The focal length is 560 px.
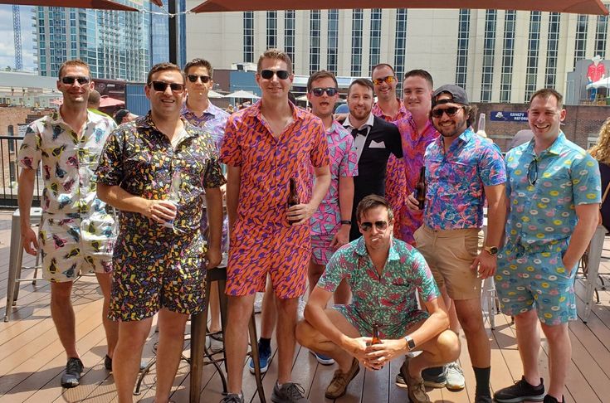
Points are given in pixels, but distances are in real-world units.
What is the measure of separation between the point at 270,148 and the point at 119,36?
270 ft

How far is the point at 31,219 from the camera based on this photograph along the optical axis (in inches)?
190

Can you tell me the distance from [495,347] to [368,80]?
2221mm

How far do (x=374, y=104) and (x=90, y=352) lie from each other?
10.5ft

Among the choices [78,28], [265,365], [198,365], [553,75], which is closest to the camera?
[198,365]

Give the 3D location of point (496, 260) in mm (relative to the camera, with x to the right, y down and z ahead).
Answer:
(1096, 339, 3205)

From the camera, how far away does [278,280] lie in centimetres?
317

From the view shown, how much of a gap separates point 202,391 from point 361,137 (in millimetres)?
1984

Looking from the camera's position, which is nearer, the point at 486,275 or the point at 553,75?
the point at 486,275

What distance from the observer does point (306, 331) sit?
10.5ft

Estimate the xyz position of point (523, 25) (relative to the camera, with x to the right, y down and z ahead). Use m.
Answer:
(22.27, -18.00, 57.22)

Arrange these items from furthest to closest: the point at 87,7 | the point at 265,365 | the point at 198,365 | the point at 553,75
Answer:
the point at 553,75 > the point at 87,7 > the point at 265,365 > the point at 198,365

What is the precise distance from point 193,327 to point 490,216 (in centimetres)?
174

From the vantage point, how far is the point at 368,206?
3070 millimetres

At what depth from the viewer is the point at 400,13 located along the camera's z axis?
2351 inches

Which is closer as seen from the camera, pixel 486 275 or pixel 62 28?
pixel 486 275

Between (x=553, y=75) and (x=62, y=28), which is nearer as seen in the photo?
(x=553, y=75)

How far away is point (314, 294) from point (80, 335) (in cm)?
225

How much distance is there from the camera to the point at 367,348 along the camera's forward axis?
2.92m

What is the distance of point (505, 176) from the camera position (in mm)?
3066

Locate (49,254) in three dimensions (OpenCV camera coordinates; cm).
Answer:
(-162, 33, 355)

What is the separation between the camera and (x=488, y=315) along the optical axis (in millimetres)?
4770

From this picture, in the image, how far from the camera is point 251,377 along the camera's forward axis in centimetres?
368
